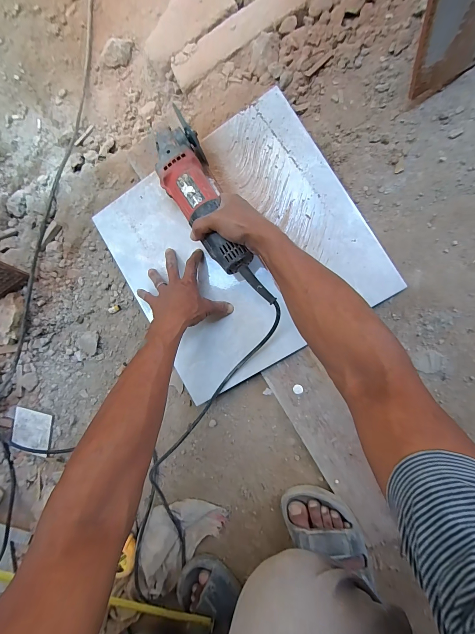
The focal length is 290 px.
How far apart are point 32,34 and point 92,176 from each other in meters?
0.517

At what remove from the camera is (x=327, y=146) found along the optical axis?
47.3cm

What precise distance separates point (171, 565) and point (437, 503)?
572 millimetres

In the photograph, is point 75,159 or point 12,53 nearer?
point 75,159

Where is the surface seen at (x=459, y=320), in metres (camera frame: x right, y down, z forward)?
(0.350, 0.006, 0.450)

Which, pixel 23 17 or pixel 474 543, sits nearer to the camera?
pixel 474 543

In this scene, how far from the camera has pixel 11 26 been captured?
2.452 ft

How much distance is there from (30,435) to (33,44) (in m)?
0.958

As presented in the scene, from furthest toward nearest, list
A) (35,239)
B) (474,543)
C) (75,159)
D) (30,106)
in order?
1. (30,106)
2. (75,159)
3. (35,239)
4. (474,543)

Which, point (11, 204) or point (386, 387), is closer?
point (386, 387)

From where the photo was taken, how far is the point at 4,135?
2.467 ft

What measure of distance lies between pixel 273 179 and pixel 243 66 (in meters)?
0.240

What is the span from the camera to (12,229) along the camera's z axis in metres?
0.597

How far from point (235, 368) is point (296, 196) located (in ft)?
0.997

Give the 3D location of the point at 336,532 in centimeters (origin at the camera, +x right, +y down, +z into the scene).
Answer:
(15.4, 33.3, 44.2)

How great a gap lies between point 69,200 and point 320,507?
743 mm

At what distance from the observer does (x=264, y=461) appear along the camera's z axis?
1.694 feet

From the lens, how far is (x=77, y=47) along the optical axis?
2.313 feet

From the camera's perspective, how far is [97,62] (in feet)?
2.279

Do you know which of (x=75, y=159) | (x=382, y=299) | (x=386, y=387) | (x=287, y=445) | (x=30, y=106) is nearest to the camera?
(x=386, y=387)

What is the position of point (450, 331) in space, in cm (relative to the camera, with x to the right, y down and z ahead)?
(33.9, 2.3, 45.4)

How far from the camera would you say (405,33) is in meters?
0.449

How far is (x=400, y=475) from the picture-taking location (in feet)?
0.631
